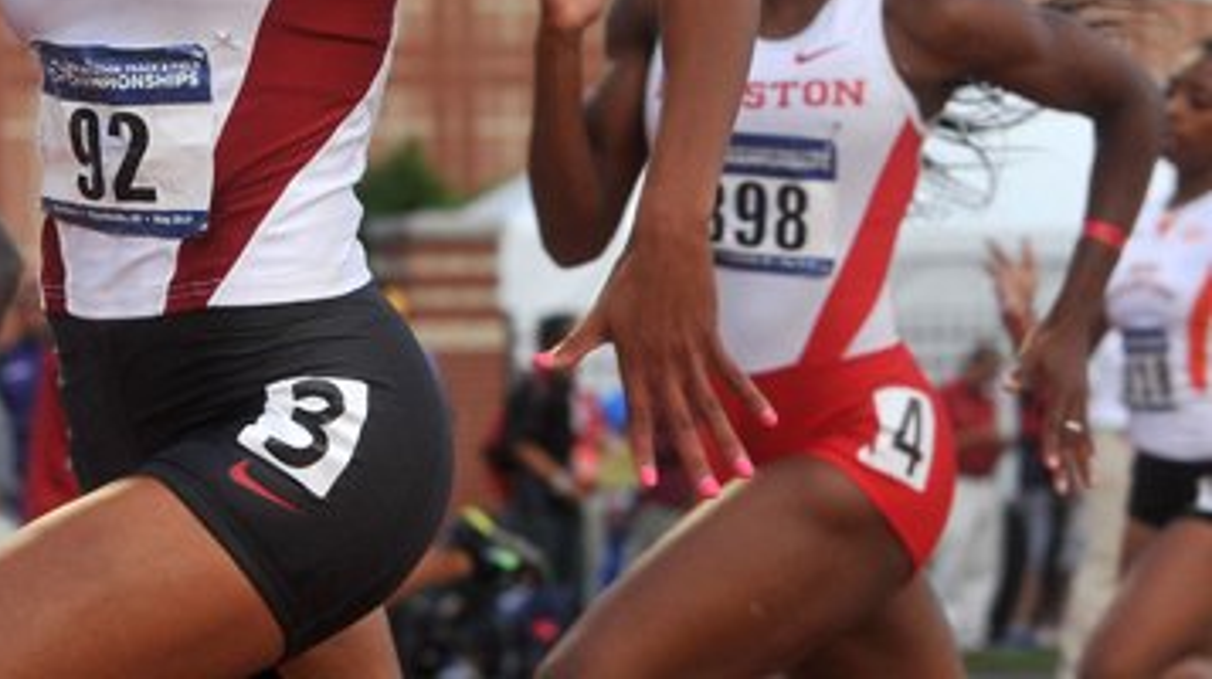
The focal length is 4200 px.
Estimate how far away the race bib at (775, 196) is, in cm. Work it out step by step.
Opposite edges: (774, 135), (774, 275)
True size ≈ 24.5 cm
Size in pixels = 275 − 135 = 140 px
Depth = focal length × true size ÷ size in pixels = 4200 × 24.5 ÷ 140 = 735.0 cm
